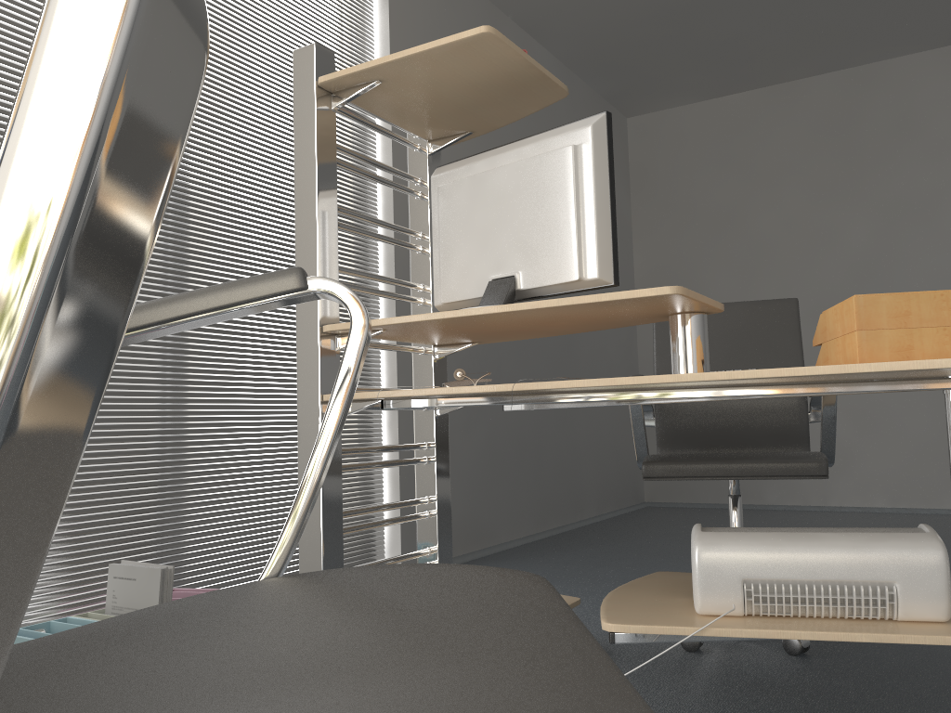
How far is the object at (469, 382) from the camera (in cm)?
221.9
